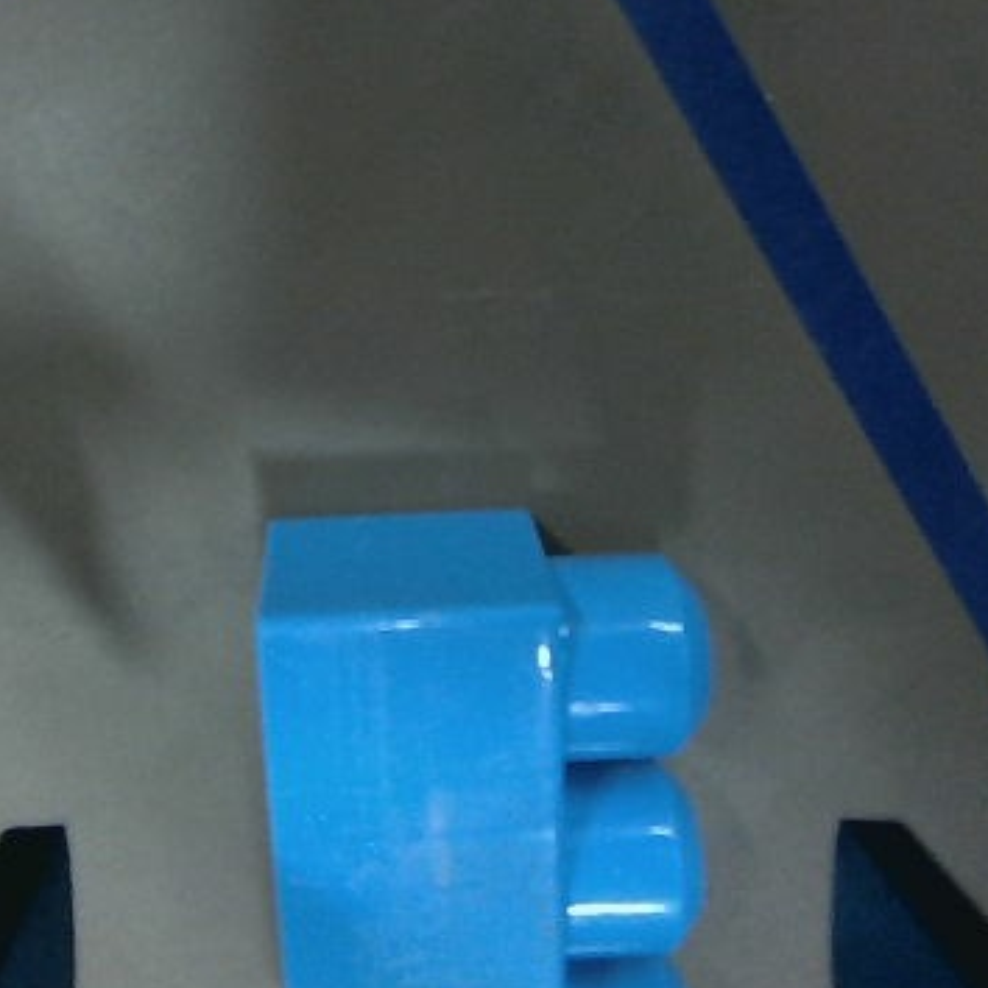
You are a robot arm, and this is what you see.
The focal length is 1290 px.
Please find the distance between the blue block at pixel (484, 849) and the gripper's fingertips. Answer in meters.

Approximately 0.016 meters

